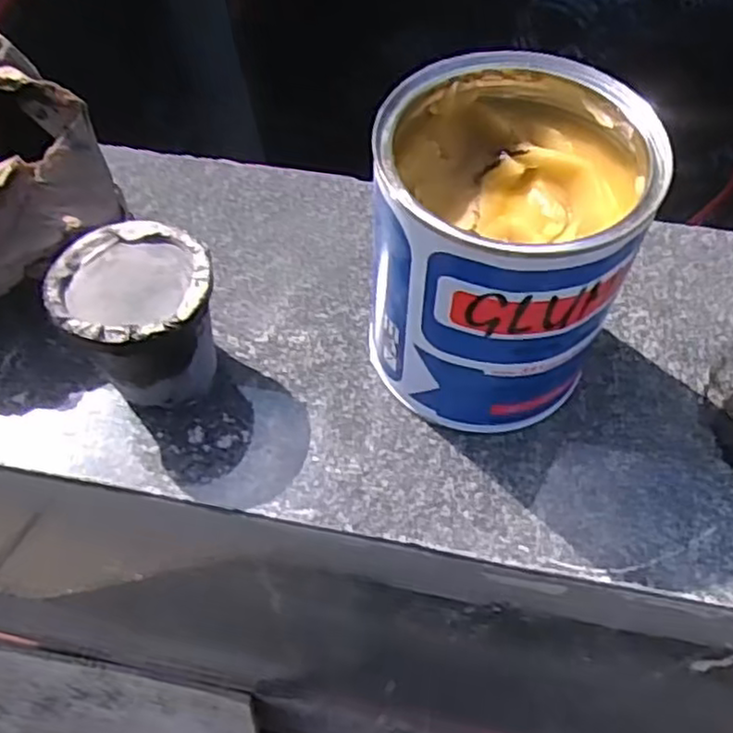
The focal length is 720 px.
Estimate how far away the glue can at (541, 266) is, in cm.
30.1
